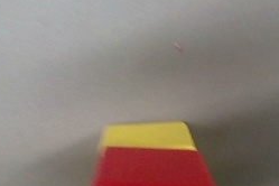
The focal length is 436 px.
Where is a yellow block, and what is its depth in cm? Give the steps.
Position in the image: (148, 135)
Edges: (101, 136), (190, 135)
Size in pixels = sqrt((190 - 101)^2 + (136 - 135)^2) = 89 px
Physical size ≈ 5.1 cm
Depth = focal length * physical size / size in pixels = 436 * 5.1 / 89 = 25.0 cm
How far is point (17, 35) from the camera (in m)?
0.264
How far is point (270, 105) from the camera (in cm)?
26.8
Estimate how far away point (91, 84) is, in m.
0.268
